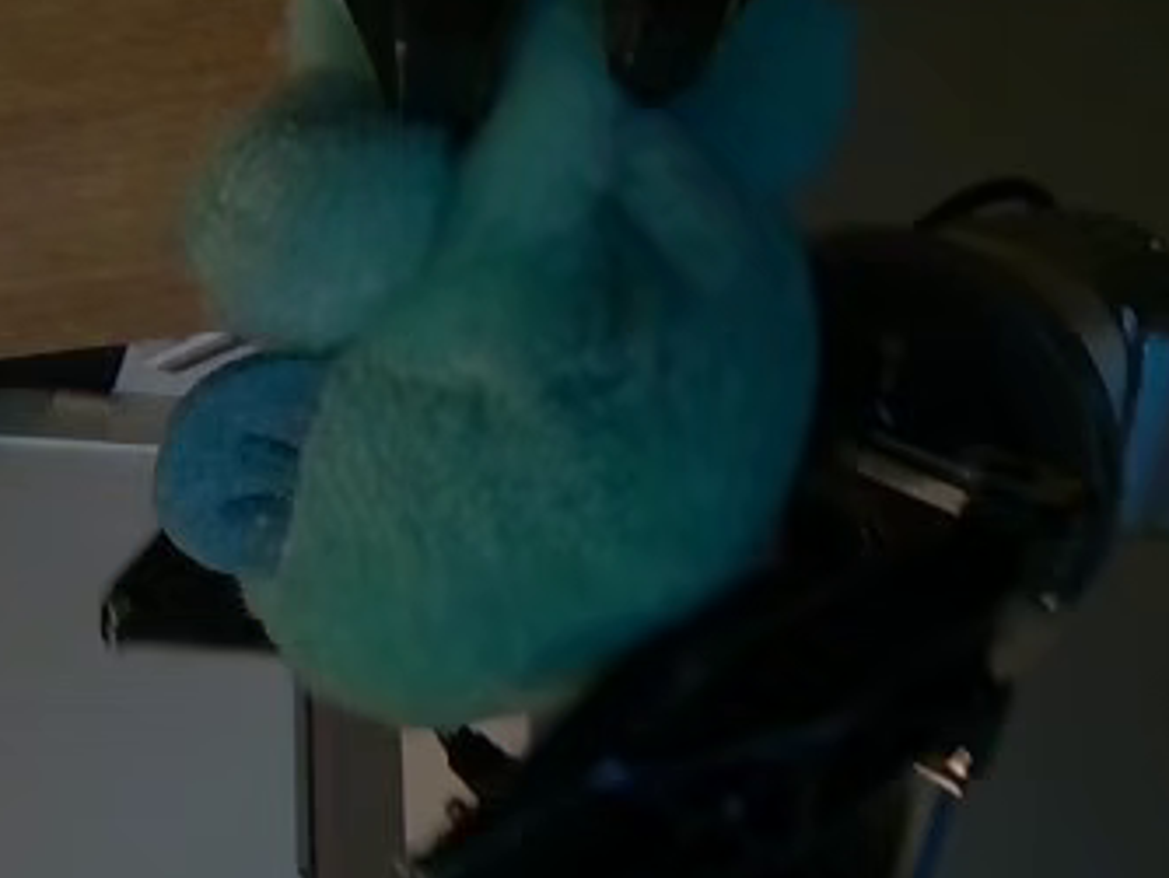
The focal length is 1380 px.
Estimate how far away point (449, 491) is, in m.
0.100
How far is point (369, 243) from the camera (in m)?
0.096
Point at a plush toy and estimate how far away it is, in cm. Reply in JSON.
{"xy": [505, 435], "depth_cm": 9.8}
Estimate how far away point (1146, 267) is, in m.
0.236
